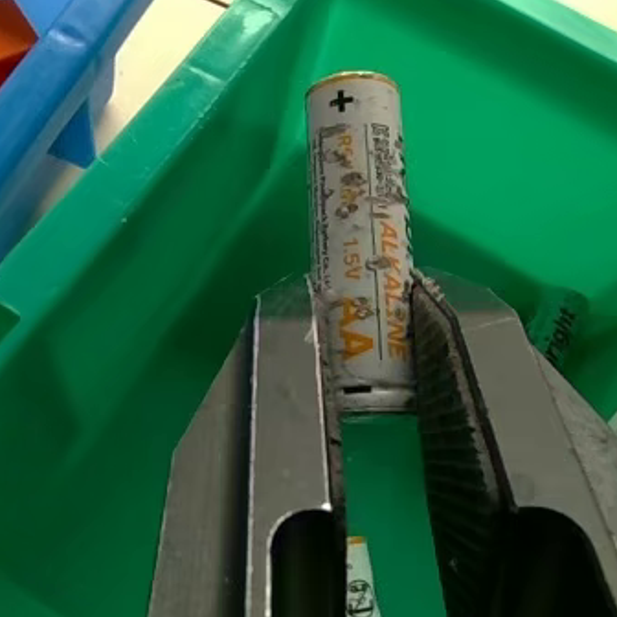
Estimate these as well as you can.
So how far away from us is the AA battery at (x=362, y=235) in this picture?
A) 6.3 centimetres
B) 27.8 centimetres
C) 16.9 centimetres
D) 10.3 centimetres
D
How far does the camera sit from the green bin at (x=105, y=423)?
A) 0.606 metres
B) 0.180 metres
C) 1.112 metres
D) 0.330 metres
B
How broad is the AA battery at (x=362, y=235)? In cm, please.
1.4 centimetres
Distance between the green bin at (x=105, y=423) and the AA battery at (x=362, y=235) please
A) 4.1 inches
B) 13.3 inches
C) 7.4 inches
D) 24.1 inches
A
